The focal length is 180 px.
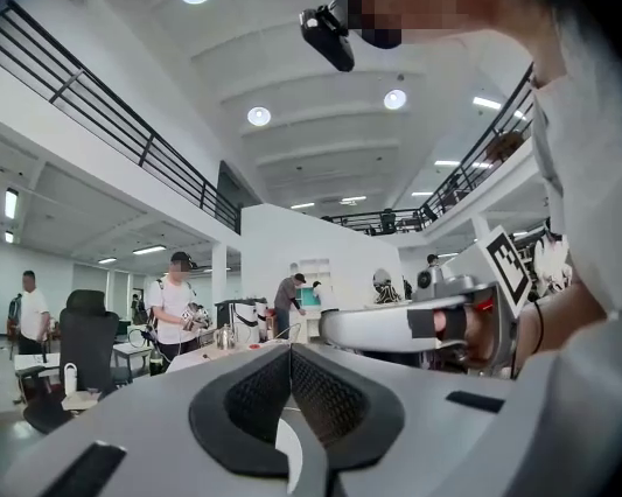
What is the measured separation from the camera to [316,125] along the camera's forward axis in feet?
15.307

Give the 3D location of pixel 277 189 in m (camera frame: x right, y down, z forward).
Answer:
(-1.361, -2.459, 7.040)

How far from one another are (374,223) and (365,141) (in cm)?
284.0

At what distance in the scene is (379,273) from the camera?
3.946m

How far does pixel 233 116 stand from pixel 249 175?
188.7 cm

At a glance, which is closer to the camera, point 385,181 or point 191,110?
point 191,110

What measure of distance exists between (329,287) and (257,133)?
478.1 cm

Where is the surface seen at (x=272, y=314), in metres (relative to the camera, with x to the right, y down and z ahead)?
(-0.782, 1.366, 3.411)

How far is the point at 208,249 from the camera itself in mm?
4165

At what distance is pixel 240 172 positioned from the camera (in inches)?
191.83

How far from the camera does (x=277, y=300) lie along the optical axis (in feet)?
11.354

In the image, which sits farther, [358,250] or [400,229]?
[400,229]

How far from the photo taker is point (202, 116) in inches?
120.44

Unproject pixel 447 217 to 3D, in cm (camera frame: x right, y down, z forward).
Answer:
(379.6, -90.3, 433.3)

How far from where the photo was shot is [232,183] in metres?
5.985

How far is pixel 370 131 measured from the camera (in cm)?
495.8

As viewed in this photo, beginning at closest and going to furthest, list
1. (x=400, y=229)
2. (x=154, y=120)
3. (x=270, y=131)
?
(x=154, y=120)
(x=270, y=131)
(x=400, y=229)

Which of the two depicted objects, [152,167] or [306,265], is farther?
[306,265]

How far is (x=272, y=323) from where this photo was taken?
3.235 metres

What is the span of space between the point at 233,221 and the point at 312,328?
11.259ft

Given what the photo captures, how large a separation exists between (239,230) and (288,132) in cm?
326.4

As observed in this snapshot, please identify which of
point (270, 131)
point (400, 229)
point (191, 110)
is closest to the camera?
point (191, 110)

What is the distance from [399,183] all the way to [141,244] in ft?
29.410
